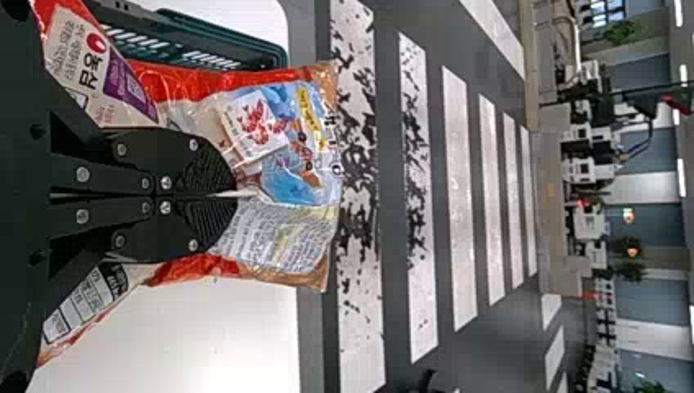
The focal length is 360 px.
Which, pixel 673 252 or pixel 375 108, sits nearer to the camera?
pixel 375 108

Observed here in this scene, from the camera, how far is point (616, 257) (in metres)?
11.578

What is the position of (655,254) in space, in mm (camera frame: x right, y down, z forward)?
(9675, 1879, 11033)

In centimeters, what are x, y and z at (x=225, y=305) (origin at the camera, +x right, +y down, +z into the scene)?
(-16.1, 14.6, 46.7)

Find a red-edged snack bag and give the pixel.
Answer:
(287, 148)

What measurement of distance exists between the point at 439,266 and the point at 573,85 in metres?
6.288

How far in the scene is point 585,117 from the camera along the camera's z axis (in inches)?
293.18

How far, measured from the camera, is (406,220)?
7.843ft

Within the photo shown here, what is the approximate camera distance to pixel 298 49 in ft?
5.528

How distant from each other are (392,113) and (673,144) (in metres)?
13.108

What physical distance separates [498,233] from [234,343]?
13.158 ft

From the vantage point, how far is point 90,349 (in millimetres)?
350

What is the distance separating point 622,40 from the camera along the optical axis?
10.584 m

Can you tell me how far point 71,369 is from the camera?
33.7 centimetres

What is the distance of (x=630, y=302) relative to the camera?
11444 mm

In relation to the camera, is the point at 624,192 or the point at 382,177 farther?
the point at 624,192

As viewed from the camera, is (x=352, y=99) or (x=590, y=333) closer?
(x=352, y=99)

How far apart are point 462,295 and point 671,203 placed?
469.29 inches
